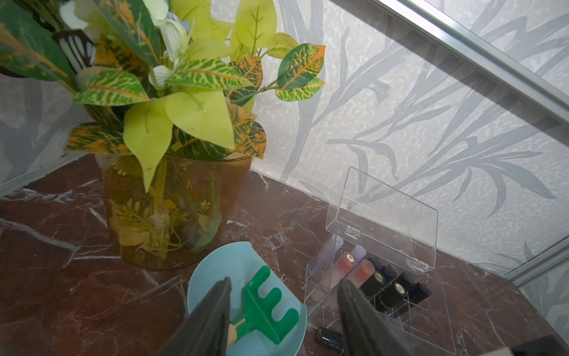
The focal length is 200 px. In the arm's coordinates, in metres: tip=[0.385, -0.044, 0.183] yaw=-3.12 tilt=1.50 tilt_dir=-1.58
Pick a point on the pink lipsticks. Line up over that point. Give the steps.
Pink lipsticks: at (346, 261)
Where the gripper would land: below the image
Offset right in the image ≈ 0.124 m
Offset up in the image ≈ 0.111 m
Image right, in the arm's axes = (cos(yaw), sin(yaw)) = (cos(-3.12), sin(-3.12)) = (-1.000, -0.022)
Image up, in the arm's axes = (-sin(yaw), cos(yaw)) = (0.022, -1.000)
Move = offset right × image right + offset up × image up = 0.124 × (-1.000, -0.022) + 0.111 × (0.022, -1.000) = (-0.122, -0.114) m
Goal = tip + move = (0.385, -0.044) + (-0.122, -0.114) = (0.263, -0.158) m
Distance to move = √((-0.122)² + (-0.114)²) = 0.167 m
Lined up before the move (within 0.02 m)? 0.167 ≥ 0.02, so no
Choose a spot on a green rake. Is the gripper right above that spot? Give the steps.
Green rake: at (264, 301)
Where the gripper would land: below the image
Offset right in the image ≈ 0.043 m
Offset up in the image ≈ 0.082 m
Image right, in the arm's axes = (cos(yaw), sin(yaw)) = (cos(-3.12), sin(-3.12)) = (-1.000, -0.022)
Image up, in the arm's axes = (-sin(yaw), cos(yaw)) = (0.022, -1.000)
Move = offset right × image right + offset up × image up = 0.043 × (-1.000, -0.022) + 0.082 × (0.022, -1.000) = (-0.041, -0.083) m
Goal = tip + move = (0.385, -0.044) + (-0.041, -0.083) = (0.344, -0.127) m
Distance to move = √((-0.041)² + (-0.083)²) = 0.093 m
Lined up (within 0.02 m)? 0.093 ≥ 0.02, so no
